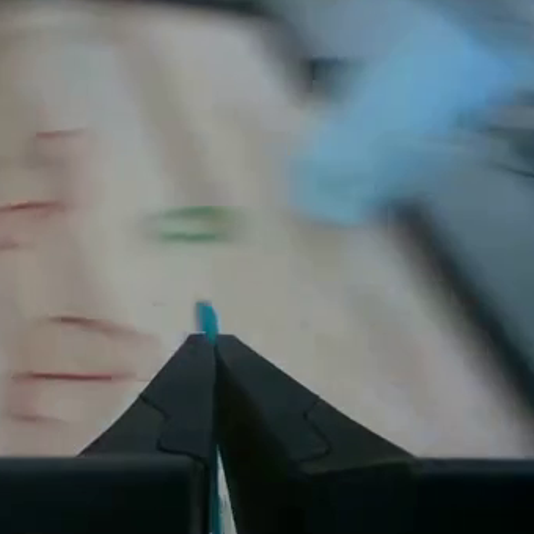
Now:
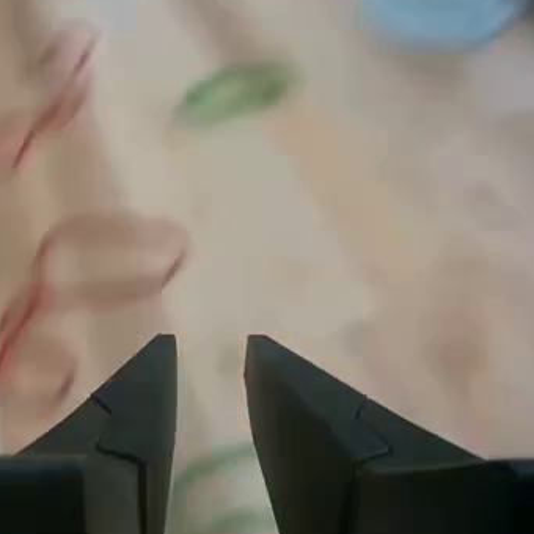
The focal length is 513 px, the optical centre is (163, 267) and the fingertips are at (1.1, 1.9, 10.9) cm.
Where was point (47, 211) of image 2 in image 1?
[40, 294]
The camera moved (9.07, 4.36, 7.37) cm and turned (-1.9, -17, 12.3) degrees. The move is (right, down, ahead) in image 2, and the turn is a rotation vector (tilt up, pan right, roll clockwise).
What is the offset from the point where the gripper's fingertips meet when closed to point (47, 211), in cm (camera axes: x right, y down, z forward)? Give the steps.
In image 1: (40, 294)
Lens distortion: small
Corrected for the turn = (40, 294) rotated by (1.9, 17, -12.3) degrees = (200, 285)
Parallax in x = 200 - 47 = 153 px
Pixels from centre = 200 - 163 = 37 px
Depth = (focal length · move right - pixels from centre · move ahead) / parallax = (513 · 9.07 - 37 · 7.37) / 153 = (4652.91 - 272.69) / 153 = 4380.22 / 153 = 28.6 cm
Right of the camera = (x - centre x) · depth / focal length = (47 - 163) · 28.6 / 513 = -6.5 cm
Down from the camera = (y - centre y) · depth / focal length = (211 - 267) · 28.6 / 513 = -3.1 cm
From the fingertips = (right, down, depth) - fingertips = (-6.5, -3.1, 28.6) - (1.1, 1.9, 10.9) = (-7.6, -5.0, 17.7) cm
If I closed now, would that point be between the fingertips? no
